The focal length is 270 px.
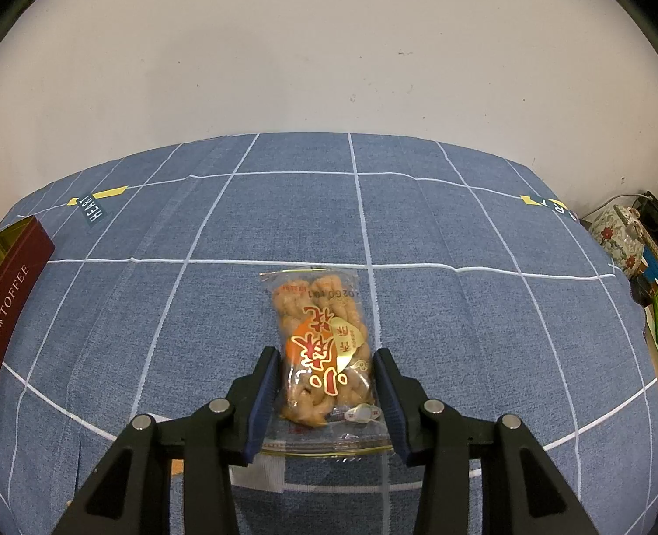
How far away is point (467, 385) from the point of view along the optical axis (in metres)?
0.11

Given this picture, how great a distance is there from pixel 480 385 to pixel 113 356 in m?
0.21

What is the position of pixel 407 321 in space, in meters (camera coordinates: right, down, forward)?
(0.043, 0.029, 0.141)

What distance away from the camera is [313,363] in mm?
102

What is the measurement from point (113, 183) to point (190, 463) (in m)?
0.38

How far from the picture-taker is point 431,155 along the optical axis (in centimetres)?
29.9

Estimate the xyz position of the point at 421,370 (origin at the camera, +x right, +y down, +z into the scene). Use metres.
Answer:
(0.046, 0.050, 0.120)

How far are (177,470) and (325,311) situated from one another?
104 millimetres

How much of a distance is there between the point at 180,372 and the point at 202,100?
14.09 inches

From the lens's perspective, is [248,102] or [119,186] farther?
[248,102]

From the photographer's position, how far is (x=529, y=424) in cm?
9.4

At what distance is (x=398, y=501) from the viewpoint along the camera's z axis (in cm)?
7.7

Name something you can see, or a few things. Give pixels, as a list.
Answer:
- floral pot [617, 239]

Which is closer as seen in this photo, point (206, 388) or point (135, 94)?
point (206, 388)

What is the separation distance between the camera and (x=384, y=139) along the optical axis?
32.2 cm

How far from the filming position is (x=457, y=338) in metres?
0.13

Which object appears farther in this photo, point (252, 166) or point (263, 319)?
point (252, 166)

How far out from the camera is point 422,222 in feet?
0.66
